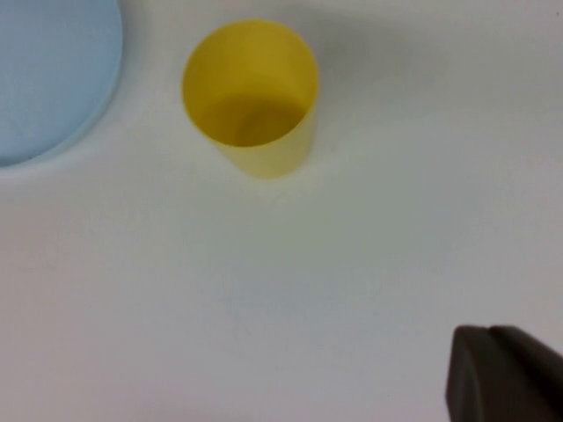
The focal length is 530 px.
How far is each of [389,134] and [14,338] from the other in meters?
0.299

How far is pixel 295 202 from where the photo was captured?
37.3 centimetres

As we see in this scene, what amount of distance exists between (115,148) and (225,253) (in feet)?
0.380

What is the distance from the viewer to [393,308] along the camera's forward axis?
350 millimetres

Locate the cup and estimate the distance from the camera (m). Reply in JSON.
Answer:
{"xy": [250, 92], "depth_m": 0.368}

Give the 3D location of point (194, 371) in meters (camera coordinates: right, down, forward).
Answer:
(-0.053, 0.103, 0.355)

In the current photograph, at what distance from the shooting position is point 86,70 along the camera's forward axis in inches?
16.05

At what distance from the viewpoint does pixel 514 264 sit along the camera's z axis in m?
0.349

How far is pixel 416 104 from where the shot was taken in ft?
1.245

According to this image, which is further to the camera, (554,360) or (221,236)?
(221,236)

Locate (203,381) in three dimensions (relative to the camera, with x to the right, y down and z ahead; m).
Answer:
(-0.047, 0.109, 0.354)

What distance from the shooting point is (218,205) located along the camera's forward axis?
1.240ft

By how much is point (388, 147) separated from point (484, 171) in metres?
0.066

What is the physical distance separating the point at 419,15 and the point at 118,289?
295mm

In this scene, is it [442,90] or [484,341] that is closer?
[484,341]

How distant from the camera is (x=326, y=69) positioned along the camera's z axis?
0.392m

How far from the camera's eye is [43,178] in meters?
0.396

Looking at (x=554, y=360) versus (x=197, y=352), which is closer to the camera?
(x=554, y=360)
